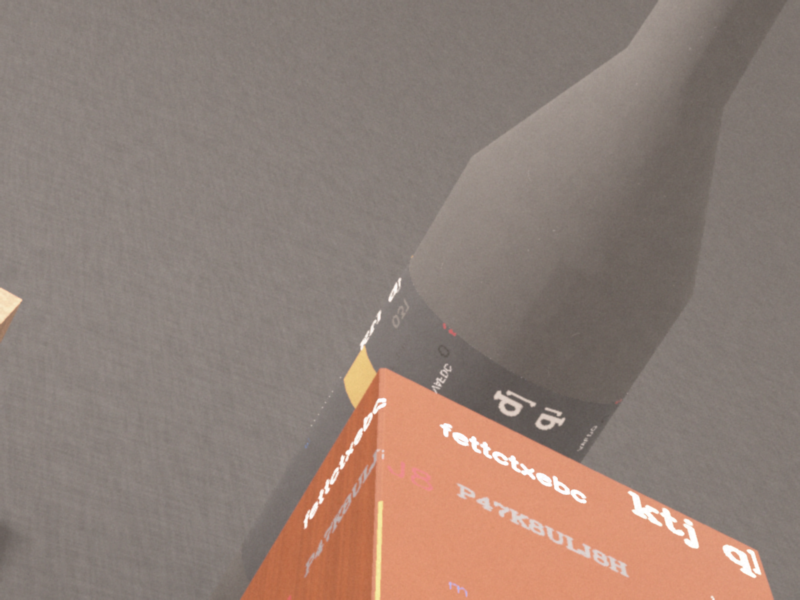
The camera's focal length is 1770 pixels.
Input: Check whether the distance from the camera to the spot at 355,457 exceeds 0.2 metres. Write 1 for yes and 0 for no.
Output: 1
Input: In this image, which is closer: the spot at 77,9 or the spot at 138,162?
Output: spot at 138,162
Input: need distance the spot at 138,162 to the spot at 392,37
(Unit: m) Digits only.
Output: 0.494
